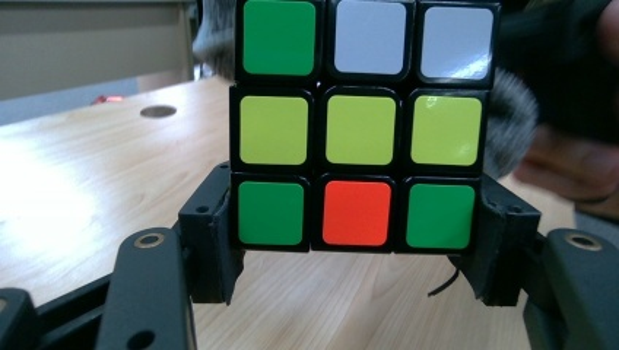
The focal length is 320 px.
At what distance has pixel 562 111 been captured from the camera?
0.148m

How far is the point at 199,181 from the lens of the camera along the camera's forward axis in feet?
1.041

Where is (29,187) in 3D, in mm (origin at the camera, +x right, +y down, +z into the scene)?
(-254, 12, 287)

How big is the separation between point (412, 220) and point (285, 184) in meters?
0.034

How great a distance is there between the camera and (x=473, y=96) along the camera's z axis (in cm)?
7.5

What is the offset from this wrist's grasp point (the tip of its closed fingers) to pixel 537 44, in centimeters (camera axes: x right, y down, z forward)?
(7.7, -5.6, 0.7)

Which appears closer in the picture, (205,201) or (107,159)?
(205,201)

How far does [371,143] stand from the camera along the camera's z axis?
0.253ft

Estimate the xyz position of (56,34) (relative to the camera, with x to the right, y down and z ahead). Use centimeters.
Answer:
(-102.6, -57.2, 127.9)

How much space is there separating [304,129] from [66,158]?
0.361 meters

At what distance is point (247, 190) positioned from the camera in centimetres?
8.0

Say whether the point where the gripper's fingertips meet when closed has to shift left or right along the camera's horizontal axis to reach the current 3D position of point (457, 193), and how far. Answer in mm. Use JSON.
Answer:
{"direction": "right", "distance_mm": 27}

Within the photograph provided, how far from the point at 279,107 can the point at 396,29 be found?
0.032 meters

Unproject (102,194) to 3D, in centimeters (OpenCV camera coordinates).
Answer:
(-18.7, 1.9, 28.7)

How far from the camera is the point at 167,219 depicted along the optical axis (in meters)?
0.267

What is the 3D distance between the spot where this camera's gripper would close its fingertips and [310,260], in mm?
143

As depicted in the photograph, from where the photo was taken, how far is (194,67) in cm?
185.0

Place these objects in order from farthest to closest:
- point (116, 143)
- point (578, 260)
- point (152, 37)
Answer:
1. point (152, 37)
2. point (116, 143)
3. point (578, 260)

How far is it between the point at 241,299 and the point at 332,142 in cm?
16.7

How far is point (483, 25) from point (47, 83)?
1721 mm

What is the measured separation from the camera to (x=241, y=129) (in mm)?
77

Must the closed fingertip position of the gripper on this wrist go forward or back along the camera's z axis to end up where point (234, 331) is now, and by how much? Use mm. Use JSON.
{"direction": "forward", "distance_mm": 76}

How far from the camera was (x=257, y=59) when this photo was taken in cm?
7.4

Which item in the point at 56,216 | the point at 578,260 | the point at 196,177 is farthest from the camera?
the point at 196,177

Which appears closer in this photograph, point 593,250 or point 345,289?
point 593,250

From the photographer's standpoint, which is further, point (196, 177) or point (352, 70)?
point (196, 177)
